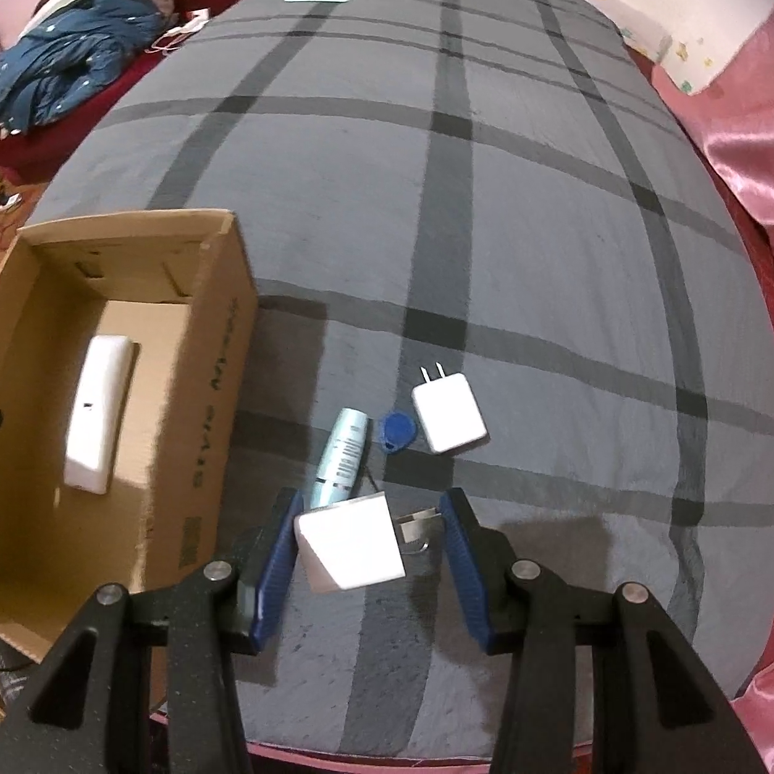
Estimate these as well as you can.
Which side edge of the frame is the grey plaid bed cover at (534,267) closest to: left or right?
right
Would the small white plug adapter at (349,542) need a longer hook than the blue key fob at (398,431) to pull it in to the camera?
no
